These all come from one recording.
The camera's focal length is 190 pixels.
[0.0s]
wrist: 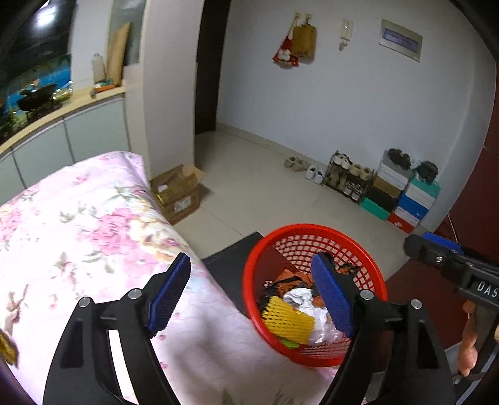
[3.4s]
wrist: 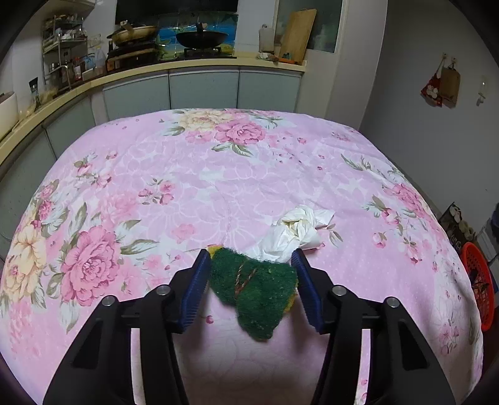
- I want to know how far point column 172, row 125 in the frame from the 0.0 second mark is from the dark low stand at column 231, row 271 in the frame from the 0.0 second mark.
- 33.8 inches
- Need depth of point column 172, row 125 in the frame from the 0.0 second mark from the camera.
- 35.9 inches
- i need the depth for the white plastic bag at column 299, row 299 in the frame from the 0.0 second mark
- 10.0 inches
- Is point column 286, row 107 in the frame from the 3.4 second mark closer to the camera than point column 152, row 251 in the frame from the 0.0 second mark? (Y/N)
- N
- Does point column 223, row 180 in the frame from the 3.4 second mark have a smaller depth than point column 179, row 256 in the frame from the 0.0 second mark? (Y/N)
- N
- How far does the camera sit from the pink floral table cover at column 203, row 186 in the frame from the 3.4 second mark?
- 7.8 inches
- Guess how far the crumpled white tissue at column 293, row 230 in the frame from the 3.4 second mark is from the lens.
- 5.8 inches
